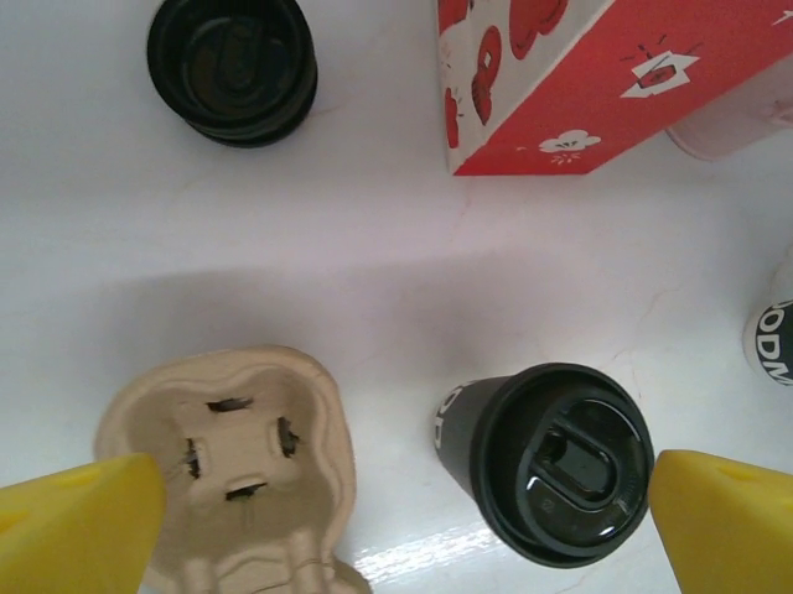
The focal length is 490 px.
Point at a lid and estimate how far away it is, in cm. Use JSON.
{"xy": [232, 62], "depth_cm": 28.1}
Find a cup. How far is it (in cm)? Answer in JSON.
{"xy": [547, 444], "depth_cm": 20.1}
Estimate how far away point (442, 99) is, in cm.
34.4
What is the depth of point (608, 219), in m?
0.37
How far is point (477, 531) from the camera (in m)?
0.31
